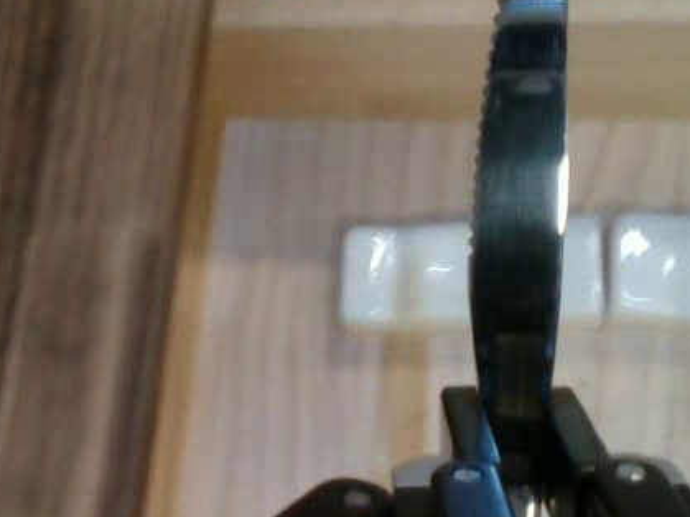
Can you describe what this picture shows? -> A black gripper with a ridged edge reaches over shiny white blocky objects on a pale wood-grain surface, with a darker brown wood-grain area at the left.
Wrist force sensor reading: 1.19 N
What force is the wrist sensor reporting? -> The wrist sensor is reporting a force of 1.19 N.
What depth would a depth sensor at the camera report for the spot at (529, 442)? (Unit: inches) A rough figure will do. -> 7
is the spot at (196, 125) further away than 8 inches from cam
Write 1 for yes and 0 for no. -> 1
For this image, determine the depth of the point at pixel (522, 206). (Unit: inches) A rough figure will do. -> 6
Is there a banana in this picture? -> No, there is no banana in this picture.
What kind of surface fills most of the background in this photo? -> The background is mostly a surface with a wood grain, in lighter and darker brown tones.
